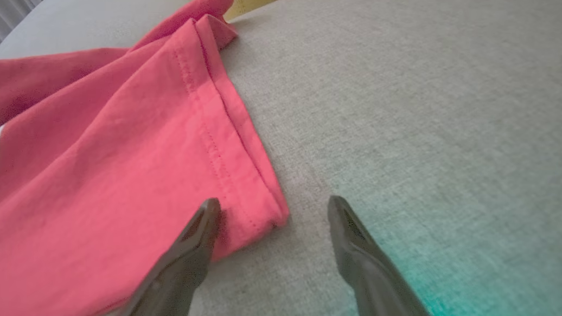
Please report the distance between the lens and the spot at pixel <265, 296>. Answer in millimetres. Roughly 87mm.
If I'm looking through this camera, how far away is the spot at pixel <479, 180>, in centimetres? Somewhere near 10.0cm.
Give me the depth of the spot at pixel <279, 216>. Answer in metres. Its depth is about 0.101m.
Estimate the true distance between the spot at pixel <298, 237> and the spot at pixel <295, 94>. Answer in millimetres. I'd say 88mm.
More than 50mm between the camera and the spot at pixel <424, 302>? yes
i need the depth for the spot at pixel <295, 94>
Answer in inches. I'd estimate 6.2in.
